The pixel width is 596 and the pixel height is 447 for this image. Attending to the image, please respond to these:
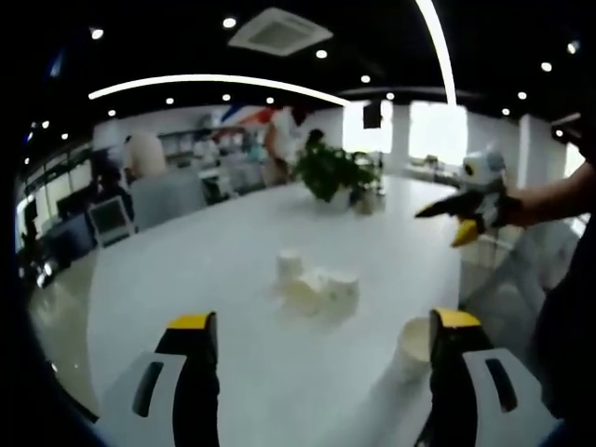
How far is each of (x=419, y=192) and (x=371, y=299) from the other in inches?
47.34

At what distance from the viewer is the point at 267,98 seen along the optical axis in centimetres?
488.4

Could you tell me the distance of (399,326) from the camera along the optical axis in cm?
31.6

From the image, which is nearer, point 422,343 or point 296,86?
point 422,343

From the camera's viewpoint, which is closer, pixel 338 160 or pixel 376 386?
pixel 376 386

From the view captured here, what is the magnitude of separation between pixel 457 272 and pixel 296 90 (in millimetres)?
5036

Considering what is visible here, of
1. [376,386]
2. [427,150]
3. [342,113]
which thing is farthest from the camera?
[342,113]

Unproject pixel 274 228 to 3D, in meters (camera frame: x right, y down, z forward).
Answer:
(-0.166, -0.001, 0.736)

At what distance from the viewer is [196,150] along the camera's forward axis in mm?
3607

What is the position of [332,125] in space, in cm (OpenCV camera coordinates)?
(45.1, -322.9, 557.1)

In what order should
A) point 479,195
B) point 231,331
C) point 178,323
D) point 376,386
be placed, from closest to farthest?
point 178,323, point 376,386, point 479,195, point 231,331

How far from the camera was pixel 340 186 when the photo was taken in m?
0.835

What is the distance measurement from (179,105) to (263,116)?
8.122 ft

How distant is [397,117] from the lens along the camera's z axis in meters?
4.498

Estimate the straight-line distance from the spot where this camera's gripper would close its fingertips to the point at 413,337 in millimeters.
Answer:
164

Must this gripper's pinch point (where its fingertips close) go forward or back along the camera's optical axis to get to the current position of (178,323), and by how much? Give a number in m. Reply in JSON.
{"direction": "back", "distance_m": 0.047}

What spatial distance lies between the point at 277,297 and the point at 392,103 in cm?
581.7

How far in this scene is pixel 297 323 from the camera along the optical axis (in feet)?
1.105

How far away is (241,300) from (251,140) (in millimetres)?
4476

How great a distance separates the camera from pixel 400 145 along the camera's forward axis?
4682 mm

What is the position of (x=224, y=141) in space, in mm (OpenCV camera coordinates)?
(-2352, -2210, 4236)

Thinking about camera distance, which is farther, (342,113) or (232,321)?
(342,113)

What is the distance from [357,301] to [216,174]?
2.761 m

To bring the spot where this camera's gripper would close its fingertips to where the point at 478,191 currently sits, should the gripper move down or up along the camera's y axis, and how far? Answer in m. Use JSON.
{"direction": "up", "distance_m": 0.116}

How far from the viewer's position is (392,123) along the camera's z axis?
4.623 meters

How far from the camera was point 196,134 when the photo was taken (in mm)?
3704

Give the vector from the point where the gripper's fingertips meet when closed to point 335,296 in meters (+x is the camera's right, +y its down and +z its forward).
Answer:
(0.033, 0.067, 0.207)
